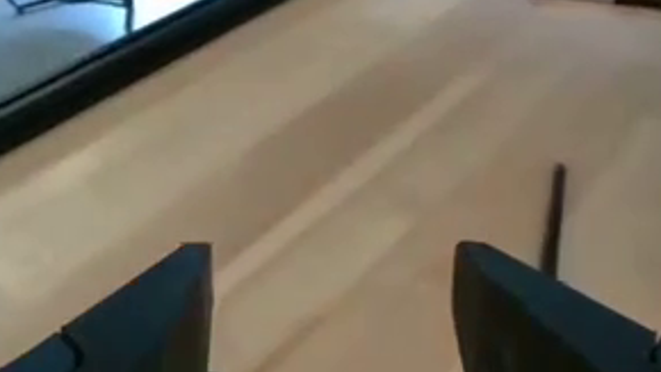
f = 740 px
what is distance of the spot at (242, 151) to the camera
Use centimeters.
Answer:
36.1
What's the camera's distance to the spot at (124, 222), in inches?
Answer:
12.5
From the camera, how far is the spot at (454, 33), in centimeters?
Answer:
46.0
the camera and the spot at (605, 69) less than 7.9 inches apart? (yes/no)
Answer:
No
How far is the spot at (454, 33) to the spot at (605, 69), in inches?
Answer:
3.6
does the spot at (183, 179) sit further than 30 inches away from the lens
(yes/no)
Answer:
No
